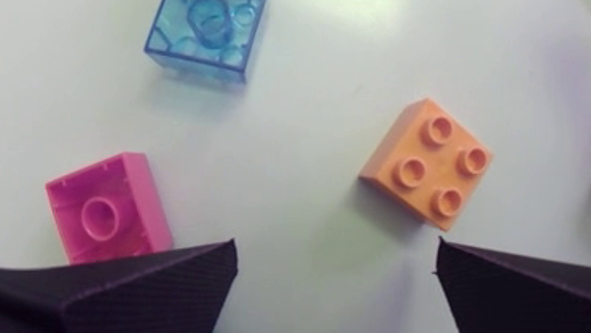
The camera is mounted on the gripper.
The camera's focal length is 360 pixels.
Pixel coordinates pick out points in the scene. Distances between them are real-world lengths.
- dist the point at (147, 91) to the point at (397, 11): 4 in
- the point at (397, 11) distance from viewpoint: 5 in
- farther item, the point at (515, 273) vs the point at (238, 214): the point at (238, 214)
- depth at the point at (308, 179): 5 in
